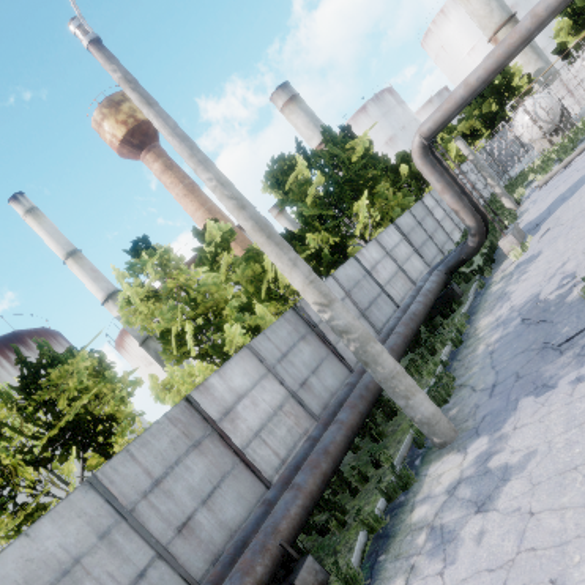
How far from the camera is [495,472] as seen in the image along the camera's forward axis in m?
6.30

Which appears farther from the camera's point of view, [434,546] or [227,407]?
[227,407]

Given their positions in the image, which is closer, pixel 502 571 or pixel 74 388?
pixel 502 571

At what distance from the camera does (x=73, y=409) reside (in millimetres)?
12767

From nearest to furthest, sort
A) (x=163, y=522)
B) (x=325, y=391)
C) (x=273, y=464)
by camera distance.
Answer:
(x=163, y=522)
(x=273, y=464)
(x=325, y=391)

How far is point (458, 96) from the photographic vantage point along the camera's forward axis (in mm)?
16765

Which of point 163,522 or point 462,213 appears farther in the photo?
point 462,213

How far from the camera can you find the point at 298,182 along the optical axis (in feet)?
83.9

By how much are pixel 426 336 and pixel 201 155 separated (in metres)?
9.73

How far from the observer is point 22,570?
7.56 metres

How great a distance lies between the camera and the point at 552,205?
19335 millimetres

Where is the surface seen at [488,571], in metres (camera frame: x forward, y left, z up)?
(4.78, -2.05, -2.93)

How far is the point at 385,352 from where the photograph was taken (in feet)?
27.3

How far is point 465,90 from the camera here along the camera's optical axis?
16.6m

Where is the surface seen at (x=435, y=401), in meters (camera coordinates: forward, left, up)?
(9.87, -2.93, -2.24)

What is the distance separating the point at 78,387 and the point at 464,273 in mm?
13789

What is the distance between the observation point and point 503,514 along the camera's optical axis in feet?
17.7

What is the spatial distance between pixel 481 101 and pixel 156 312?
49887 millimetres

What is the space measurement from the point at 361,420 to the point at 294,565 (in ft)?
11.5

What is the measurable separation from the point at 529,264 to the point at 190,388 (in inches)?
437

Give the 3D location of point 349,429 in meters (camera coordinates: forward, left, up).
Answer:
(9.66, -1.13, -2.75)

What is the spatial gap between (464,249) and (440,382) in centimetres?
919

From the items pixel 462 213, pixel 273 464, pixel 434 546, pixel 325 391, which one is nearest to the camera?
pixel 434 546
